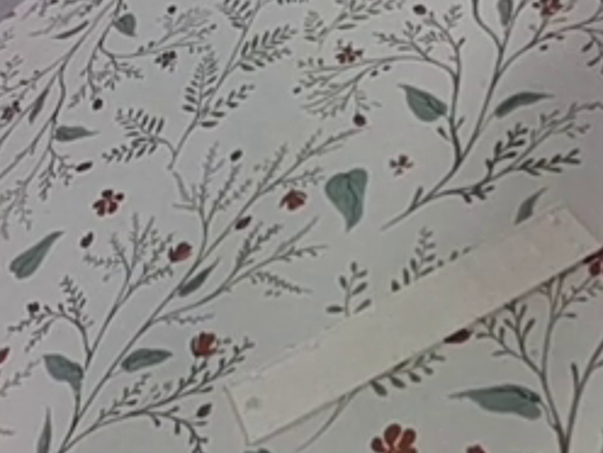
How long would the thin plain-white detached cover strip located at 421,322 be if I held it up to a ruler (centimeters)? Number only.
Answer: 15.0
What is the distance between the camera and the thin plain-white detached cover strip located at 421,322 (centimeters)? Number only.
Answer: 30.7
